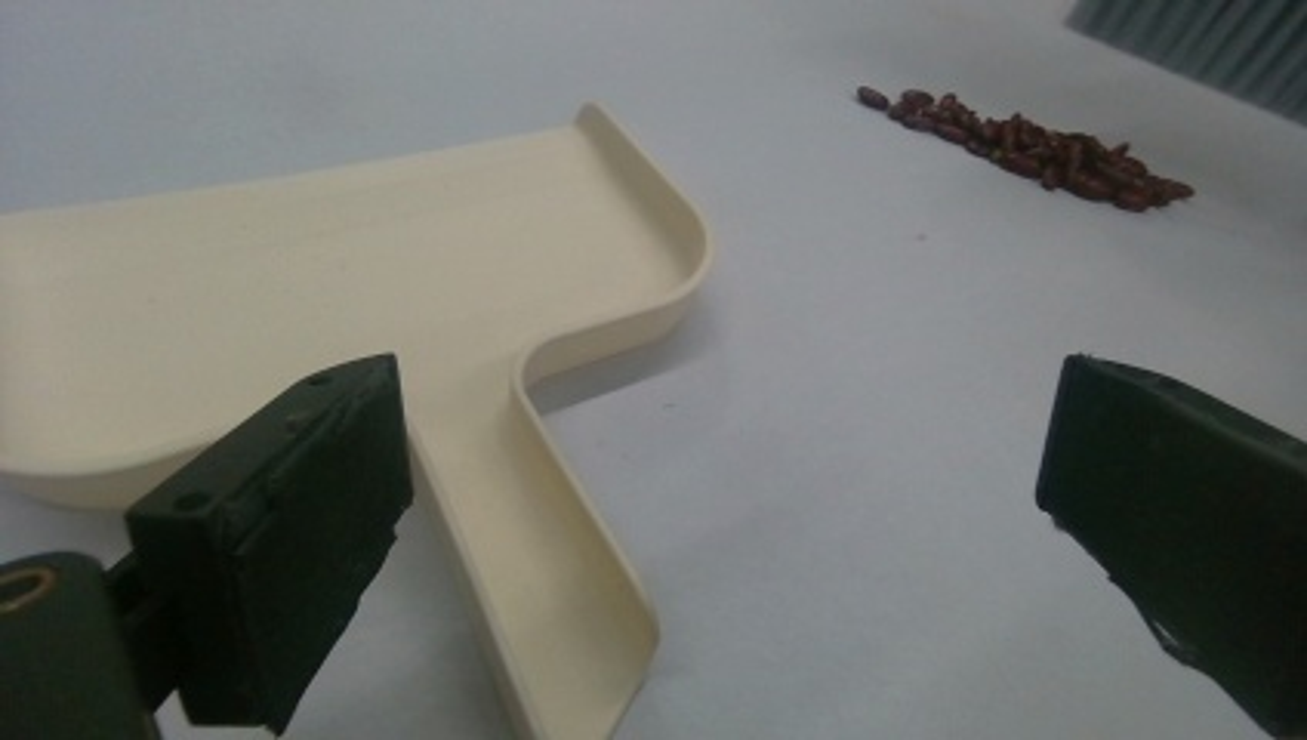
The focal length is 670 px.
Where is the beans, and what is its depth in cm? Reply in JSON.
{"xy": [1024, 146], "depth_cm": 28.9}
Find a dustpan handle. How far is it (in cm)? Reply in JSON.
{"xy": [531, 568], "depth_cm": 13.8}
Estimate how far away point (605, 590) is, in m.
0.138
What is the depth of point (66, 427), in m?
0.139
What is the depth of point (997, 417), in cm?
18.9
